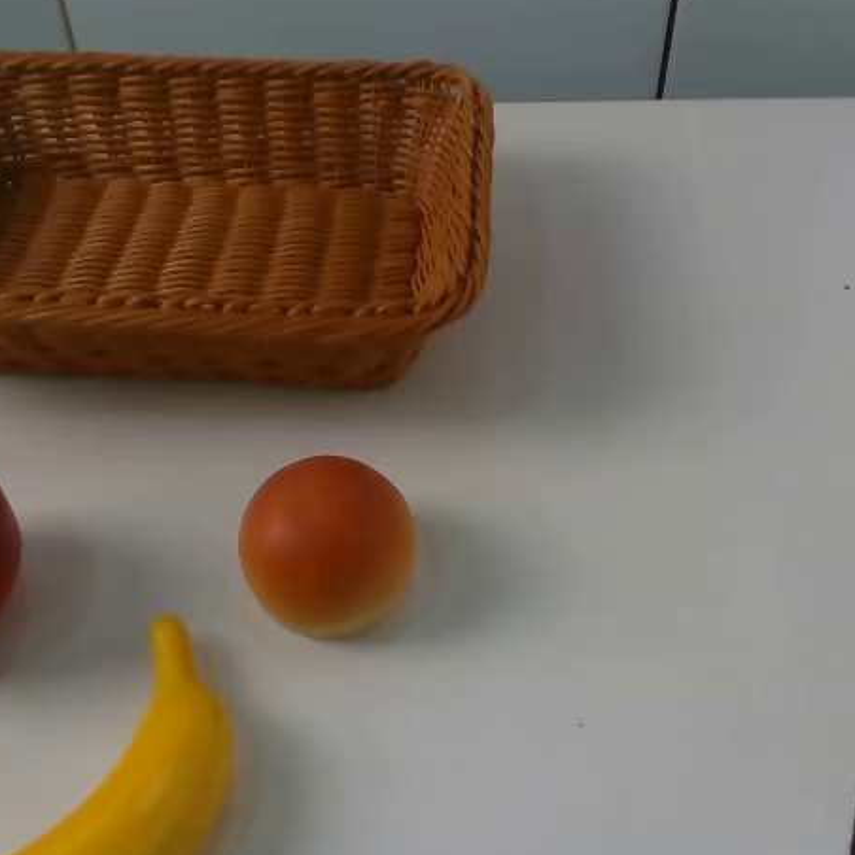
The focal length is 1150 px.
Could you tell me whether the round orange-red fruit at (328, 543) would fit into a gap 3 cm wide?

no

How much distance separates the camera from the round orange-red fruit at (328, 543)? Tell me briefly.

Somewhere near 40.2 cm.

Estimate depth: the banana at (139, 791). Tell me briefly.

It's about 35.6 cm away.

